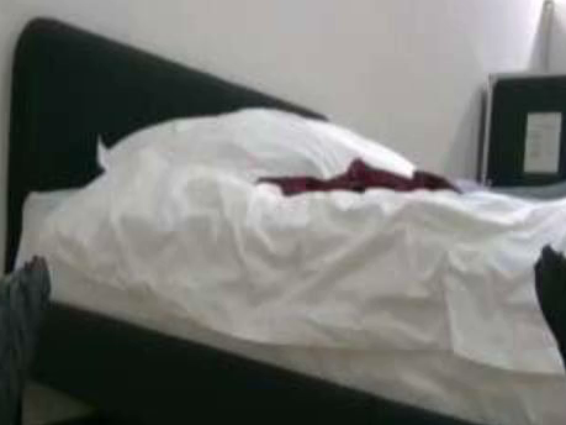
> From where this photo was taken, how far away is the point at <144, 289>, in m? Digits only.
1.133
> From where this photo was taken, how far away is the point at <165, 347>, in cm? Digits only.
112.5
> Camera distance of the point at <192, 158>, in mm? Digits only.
1354
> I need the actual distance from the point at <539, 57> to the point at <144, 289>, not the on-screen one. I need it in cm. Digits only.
510.9
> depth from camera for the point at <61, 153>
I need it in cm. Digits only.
153.4
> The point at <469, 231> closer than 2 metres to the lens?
Yep
